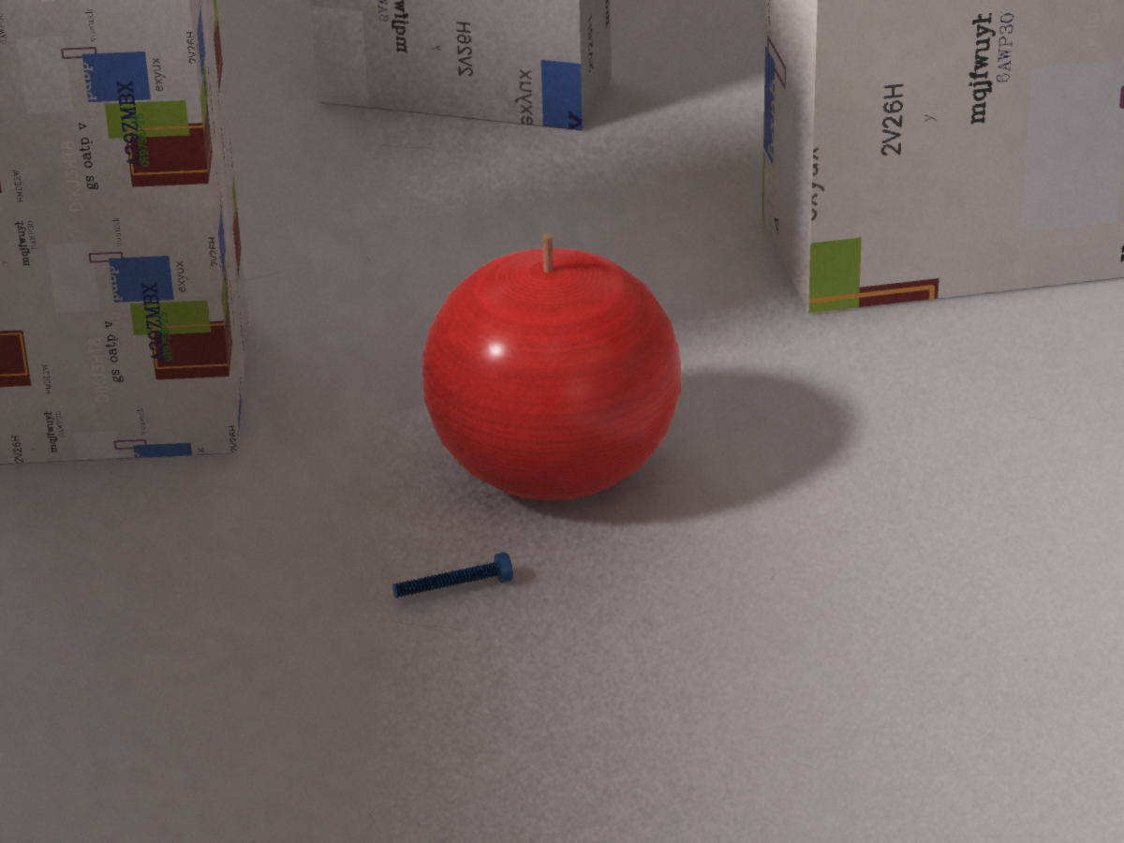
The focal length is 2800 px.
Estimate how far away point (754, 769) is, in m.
0.655
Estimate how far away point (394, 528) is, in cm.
73.9
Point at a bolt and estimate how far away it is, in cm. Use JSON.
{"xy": [458, 577], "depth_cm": 71.3}
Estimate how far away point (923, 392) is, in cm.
78.8
